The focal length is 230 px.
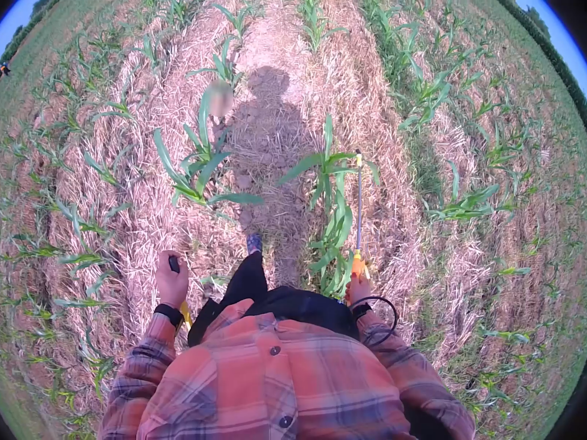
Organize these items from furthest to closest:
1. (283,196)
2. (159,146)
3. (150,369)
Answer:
(283,196), (159,146), (150,369)

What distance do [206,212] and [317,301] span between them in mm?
1079

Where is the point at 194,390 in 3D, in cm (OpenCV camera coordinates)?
(-9.2, 16.2, 15.3)

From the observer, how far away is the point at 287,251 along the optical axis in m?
1.224

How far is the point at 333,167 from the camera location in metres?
1.092

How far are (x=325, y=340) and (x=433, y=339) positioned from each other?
145.0 cm

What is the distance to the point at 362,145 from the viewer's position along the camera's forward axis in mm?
1357

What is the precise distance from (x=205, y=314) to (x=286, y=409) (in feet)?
1.577

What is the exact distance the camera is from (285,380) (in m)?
0.173

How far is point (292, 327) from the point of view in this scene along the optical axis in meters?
0.312

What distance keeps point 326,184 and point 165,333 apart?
0.975 m

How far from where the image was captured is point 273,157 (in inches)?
49.75

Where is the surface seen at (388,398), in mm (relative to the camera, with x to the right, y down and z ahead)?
(100, 179, 159)

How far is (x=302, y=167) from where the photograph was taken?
129.4cm

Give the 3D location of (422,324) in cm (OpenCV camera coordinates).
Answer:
(87.3, 69.0, 121.4)

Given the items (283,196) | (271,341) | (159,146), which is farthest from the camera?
(283,196)

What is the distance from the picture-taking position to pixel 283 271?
3.952ft

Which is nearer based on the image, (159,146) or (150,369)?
(150,369)

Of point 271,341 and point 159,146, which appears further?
point 159,146

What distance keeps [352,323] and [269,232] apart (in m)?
0.889

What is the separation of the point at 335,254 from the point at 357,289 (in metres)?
0.456

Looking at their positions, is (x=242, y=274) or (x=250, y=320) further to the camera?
(x=242, y=274)

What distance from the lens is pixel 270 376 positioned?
17.9cm
